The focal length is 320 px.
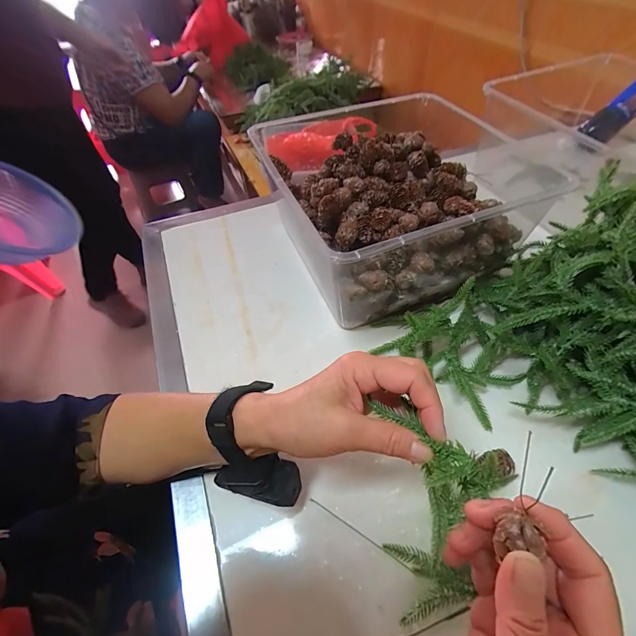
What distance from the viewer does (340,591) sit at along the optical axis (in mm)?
258

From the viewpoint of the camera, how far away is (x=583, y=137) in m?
0.591

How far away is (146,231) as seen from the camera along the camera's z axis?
0.551m

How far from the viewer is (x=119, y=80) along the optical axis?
3.726 feet

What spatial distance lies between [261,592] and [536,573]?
0.696 ft

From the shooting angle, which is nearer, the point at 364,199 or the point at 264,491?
the point at 264,491

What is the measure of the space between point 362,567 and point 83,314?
1.705m

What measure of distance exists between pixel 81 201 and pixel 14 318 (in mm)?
677

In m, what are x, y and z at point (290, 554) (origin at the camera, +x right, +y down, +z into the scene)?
(-0.021, 0.196, 0.276)

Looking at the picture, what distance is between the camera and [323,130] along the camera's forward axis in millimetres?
1030

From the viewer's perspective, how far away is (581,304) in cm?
28.7

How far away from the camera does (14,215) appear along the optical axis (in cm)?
89.2

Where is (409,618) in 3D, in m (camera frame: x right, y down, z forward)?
(0.067, 0.217, 0.237)

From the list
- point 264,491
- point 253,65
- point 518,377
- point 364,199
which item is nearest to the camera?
point 264,491

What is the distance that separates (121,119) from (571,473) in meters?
1.674

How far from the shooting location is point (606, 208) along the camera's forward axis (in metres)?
0.300

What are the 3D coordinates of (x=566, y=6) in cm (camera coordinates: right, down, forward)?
(59.4, -74.2, 71.6)

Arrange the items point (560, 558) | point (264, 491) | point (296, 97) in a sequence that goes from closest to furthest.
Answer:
point (560, 558), point (264, 491), point (296, 97)

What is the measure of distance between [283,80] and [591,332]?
139.8 cm

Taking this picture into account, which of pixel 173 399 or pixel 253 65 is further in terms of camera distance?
pixel 253 65

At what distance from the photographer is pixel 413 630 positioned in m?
0.239

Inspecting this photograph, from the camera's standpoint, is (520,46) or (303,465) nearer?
(303,465)

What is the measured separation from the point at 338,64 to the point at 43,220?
49.60 inches
